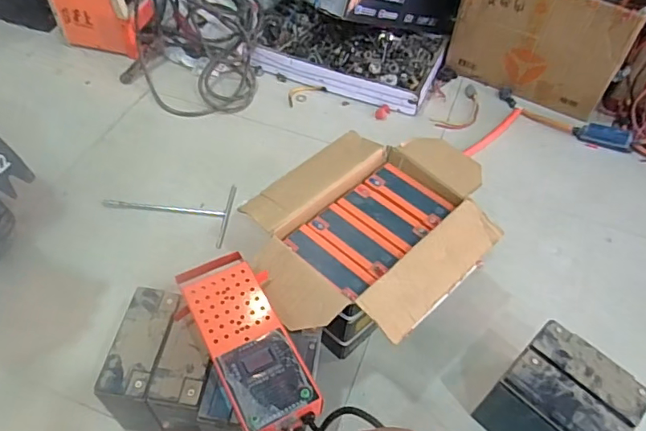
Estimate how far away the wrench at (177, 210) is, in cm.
113.5
